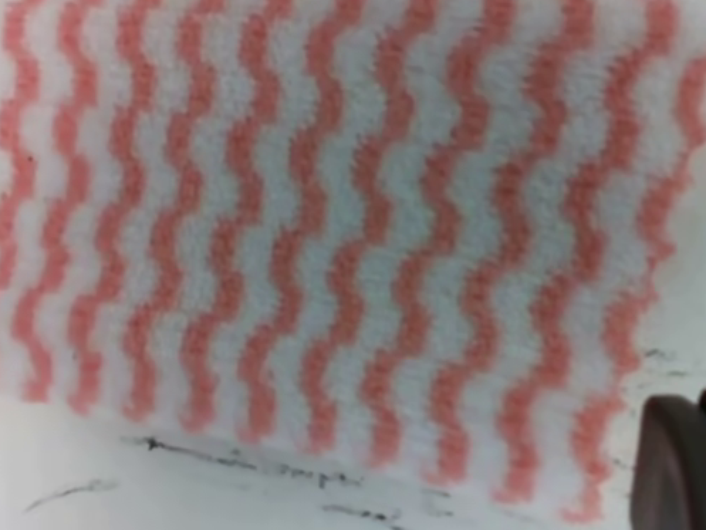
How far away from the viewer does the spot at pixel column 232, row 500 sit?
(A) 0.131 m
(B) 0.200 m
(B)
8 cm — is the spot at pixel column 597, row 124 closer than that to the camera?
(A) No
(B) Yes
(A)
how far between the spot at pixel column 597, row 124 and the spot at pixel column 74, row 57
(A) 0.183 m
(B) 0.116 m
(B)
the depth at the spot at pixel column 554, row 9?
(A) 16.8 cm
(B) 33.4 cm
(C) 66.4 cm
(A)
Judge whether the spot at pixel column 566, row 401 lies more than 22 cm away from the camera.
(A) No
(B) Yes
(A)
